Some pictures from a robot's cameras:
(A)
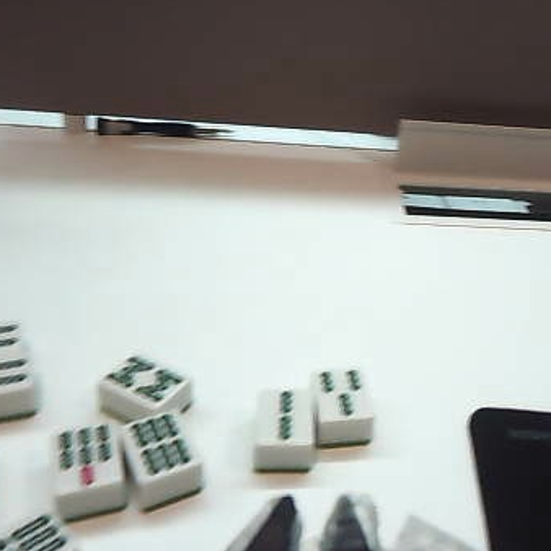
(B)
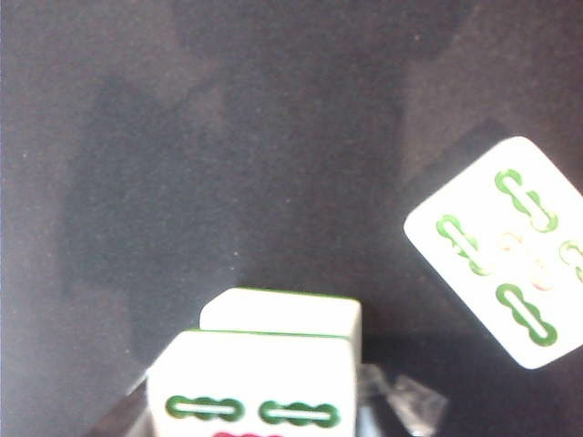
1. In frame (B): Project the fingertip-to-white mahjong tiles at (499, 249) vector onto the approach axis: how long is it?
0.016 meters
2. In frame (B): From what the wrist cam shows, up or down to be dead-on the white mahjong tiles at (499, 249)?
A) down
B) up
B)
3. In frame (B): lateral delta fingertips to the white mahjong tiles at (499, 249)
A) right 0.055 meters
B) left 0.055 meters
A)
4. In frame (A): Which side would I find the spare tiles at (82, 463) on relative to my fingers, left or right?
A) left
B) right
A)
